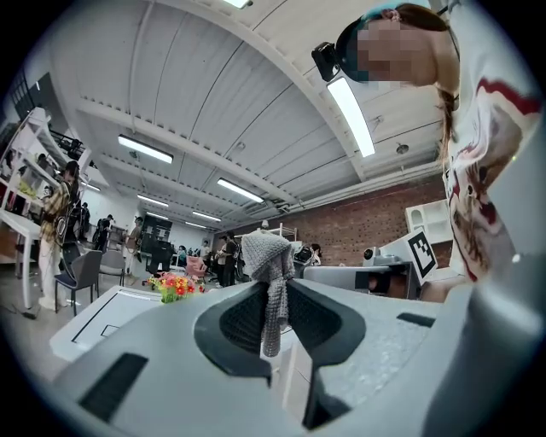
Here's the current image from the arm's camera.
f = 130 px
Q: The point at (174, 208) is how far from the camera? Measure in m. Reply in plain English.
A: 4.84 meters, roughly.
Q: Please report the distance between the lens and the point at (231, 128). Measure in m. Reply in plain English.
A: The camera is 1.80 meters from the point at (231, 128).
Q: Give the range difference of the point at (171, 167) relative to the point at (378, 123). Measure in m. Reply in plain English.
A: Estimated 1.36 meters.
Q: Let me check the distance from the point at (174, 208) to the point at (378, 123). Measure in m. Reply in plain English.
A: I'd say 6.97 meters.
Q: i need the depth for the point at (194, 110)
Measure in m. Reply in plain English.
A: Roughly 1.43 meters.
Q: I want to know how far the point at (379, 230) is from the camera. Measure in m. Reply in plain English.
A: About 2.21 meters.
Q: What's the depth of the point at (319, 199) in this frame? Measure in m. Reply in plain English.
A: It's roughly 3.13 meters from the lens.
Q: Estimate, in the real 3D scene, the distance from the point at (231, 128) to the point at (171, 167). Measure in m. Reply in plain English.
A: About 2.19 meters.
